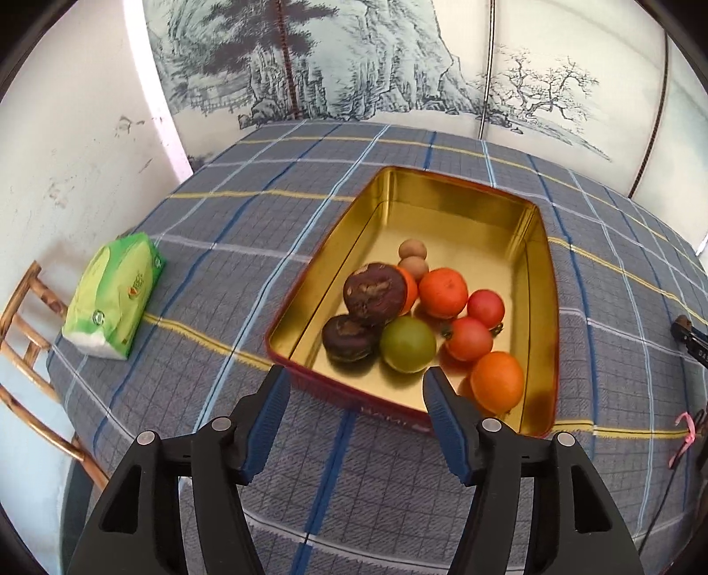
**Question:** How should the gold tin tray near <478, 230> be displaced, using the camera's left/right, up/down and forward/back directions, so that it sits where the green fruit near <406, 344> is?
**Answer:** Left: 10 centimeters, down: 10 centimeters, back: 11 centimeters

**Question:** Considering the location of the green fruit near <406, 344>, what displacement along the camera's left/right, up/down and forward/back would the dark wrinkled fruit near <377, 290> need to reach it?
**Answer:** Right: 2 centimeters, down: 3 centimeters, forward: 0 centimeters

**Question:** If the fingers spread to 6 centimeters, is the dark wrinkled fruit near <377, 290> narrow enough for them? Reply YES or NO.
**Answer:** YES

